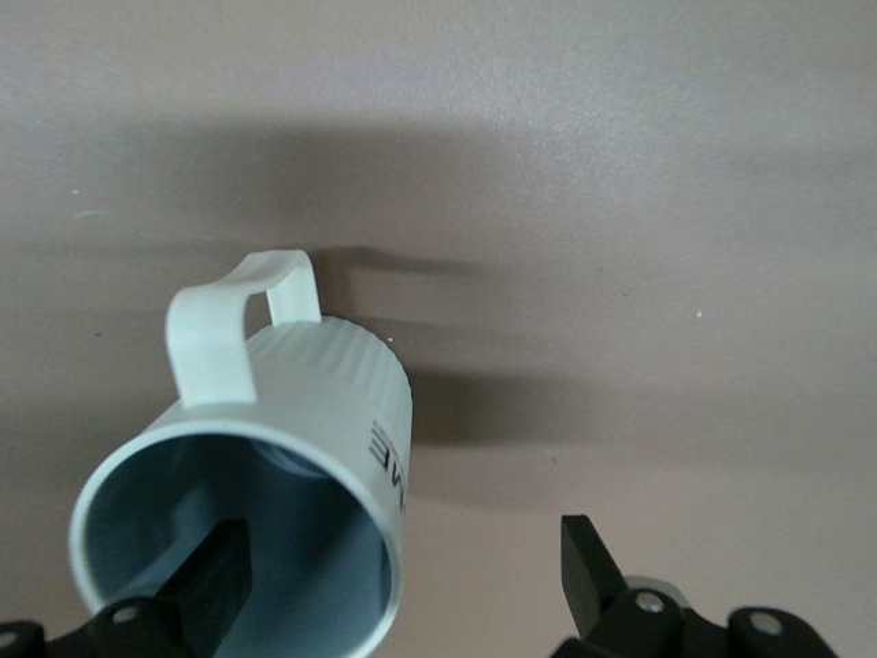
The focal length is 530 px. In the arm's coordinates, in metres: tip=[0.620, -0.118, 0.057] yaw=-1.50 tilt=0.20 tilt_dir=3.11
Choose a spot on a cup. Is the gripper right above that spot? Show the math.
Cup: at (330, 398)
Going straight down, the gripper lands at: (407, 524)
Gap right in the picture ~ -0.020 m
Gap up in the picture ~ 0.045 m
Picture right, in the arm's axes = (cos(yaw), sin(yaw)) = (cos(-1.50), sin(-1.50)) = (0.071, -0.997)
Picture up, in the arm's axes = (-sin(yaw), cos(yaw)) = (0.997, 0.071)
Move = gap right * picture right + gap up * picture up = -0.020 * (0.071, -0.997) + 0.045 * (0.997, 0.071) = (0.043, 0.023) m
Target = tip + move = (0.620, -0.118) + (0.043, 0.023) = (0.663, -0.095) m
Length of the move = sqrt(0.043**2 + 0.023**2) = 0.049 m
Lined up (within 0.02 m)? 0.049 >= 0.02, so no
